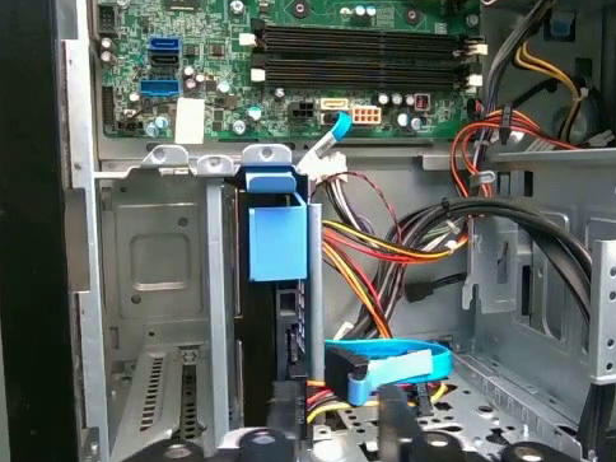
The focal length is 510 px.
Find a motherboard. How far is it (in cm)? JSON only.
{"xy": [256, 18], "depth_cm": 28.5}
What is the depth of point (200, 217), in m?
0.321
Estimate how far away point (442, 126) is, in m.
0.337
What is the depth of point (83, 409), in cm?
15.7
